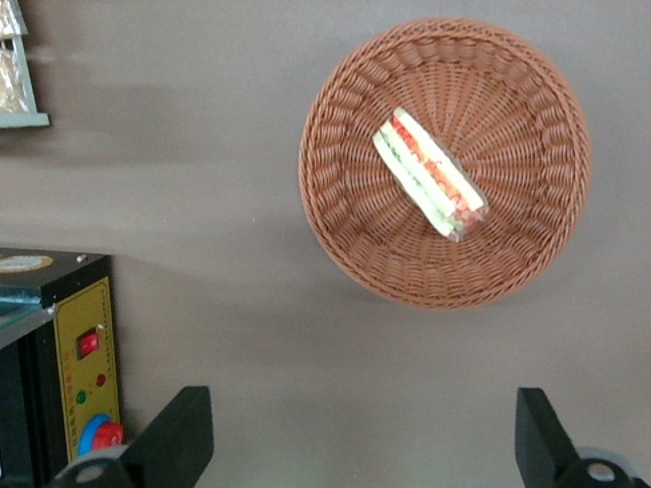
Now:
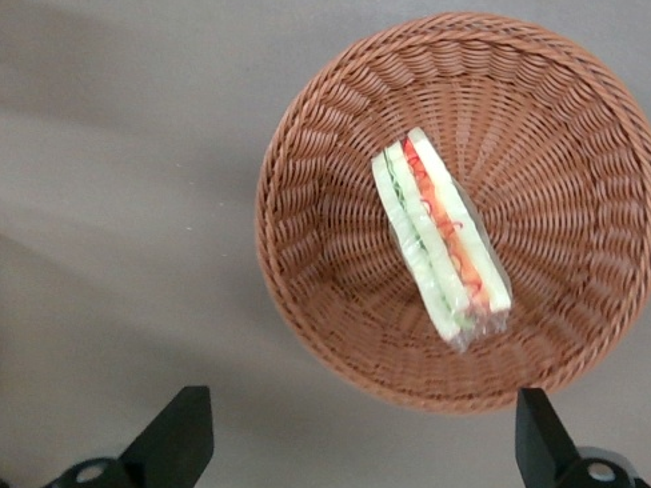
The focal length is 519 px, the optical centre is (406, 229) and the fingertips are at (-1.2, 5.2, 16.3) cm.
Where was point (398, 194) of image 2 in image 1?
[395, 154]
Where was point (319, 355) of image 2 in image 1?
[366, 283]
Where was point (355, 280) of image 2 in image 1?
[380, 228]
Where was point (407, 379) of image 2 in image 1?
[433, 289]
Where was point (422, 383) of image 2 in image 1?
[445, 290]
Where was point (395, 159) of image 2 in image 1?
[388, 132]
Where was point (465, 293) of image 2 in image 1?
[452, 204]
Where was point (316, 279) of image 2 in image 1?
[352, 232]
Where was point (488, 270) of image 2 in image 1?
[465, 186]
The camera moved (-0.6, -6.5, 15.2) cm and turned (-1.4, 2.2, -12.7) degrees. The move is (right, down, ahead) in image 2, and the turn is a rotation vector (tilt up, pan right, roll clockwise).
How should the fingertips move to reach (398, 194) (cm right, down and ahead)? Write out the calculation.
In image 1: (395, 154)
Lens distortion: small
With the camera's turn undone = (395, 154) rotated by (1.4, -2.2, 12.7) degrees = (393, 138)
Parallax in y = 138 - 194 = -56 px
Pixels from centre = 138 - 229 = -91 px
Depth = (focal length * move down - pixels from centre * move ahead) / parallax = (519 * (-6.5) - (-91) * 15.2) / (-56) = (-3373.5 - (-1383.2)) / (-56) = -1990.3 / (-56) = 35.5 cm
Right of the camera = (x - centre x) * depth / focal length = (398 - 406) * 35.5 / 519 = -0.5 cm
Down from the camera = (y - centre y) * depth / focal length = (194 - 229) * 35.5 / 519 = -2.4 cm
Offset = (right, down, depth) - fingertips = (-0.5, -2.4, 35.5) - (-1.2, 5.2, 16.3) = (0.7, -7.6, 19.2) cm
Between the fingers? no
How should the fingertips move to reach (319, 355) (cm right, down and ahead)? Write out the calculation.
In image 1: (366, 283)
Lens distortion: small
With the camera's turn undone = (366, 283) rotated by (1.4, -2.2, 12.7) degrees = (337, 258)
Parallax in y = 258 - 355 = -97 px
Pixels from centre = 258 - 229 = 29 px
Depth = (focal length * move down - pixels from centre * move ahead) / parallax = (519 * (-6.5) - 29 * 15.2) / (-97) = (-3373.5 - 440.8) / (-97) = -3814.3 / (-97) = 39.3 cm
Right of the camera = (x - centre x) * depth / focal length = (319 - 406) * 39.3 / 519 = -6.6 cm
Down from the camera = (y - centre y) * depth / focal length = (355 - 229) * 39.3 / 519 = 9.5 cm
Offset = (right, down, depth) - fingertips = (-6.6, 9.5, 39.3) - (-1.2, 5.2, 16.3) = (-5.4, 4.3, 23.0) cm
Between the fingers? no
